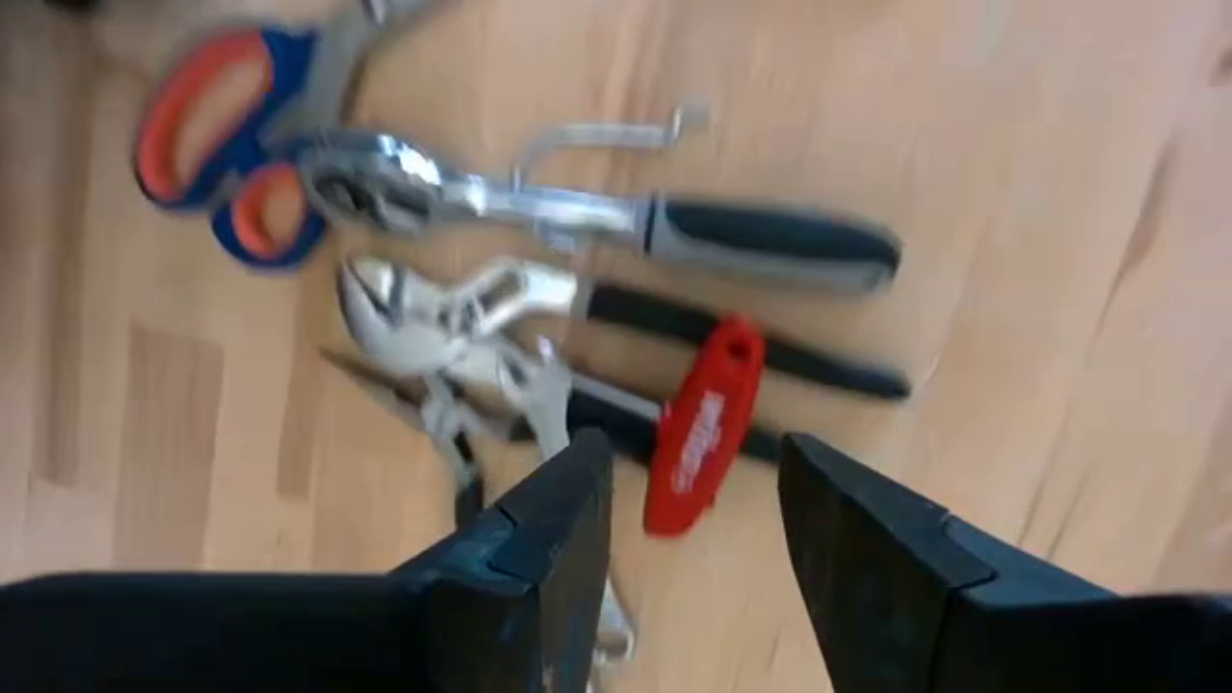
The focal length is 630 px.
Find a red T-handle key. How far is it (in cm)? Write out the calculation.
Position in the image: (707, 414)
Edge pixels: (660, 534), (746, 317)
Apparent size = √((746 − 660)² + (534 − 317)²) = 233 px
True size ≈ 7.7 cm
Distance from the camera = focal length × true size ÷ apparent size = 630 × 7.7 ÷ 233 = 20.8 cm
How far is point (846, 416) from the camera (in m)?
0.22
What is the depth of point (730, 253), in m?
0.20
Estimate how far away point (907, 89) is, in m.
0.20
